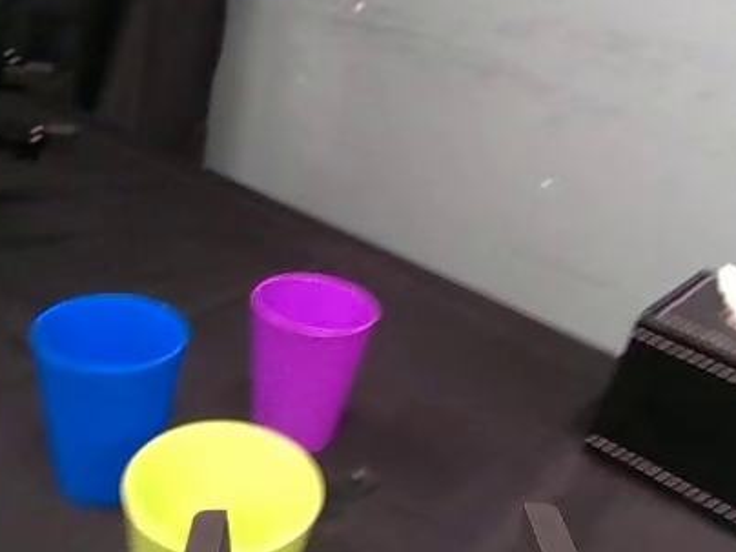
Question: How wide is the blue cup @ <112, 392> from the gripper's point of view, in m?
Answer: 0.054

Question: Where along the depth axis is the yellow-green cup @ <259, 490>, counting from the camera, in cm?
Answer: 26.6

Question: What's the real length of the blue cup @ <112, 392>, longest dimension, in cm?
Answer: 9.6

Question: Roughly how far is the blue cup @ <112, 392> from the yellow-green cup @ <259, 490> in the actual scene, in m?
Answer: 0.072

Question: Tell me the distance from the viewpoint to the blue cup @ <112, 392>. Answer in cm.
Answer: 28.5

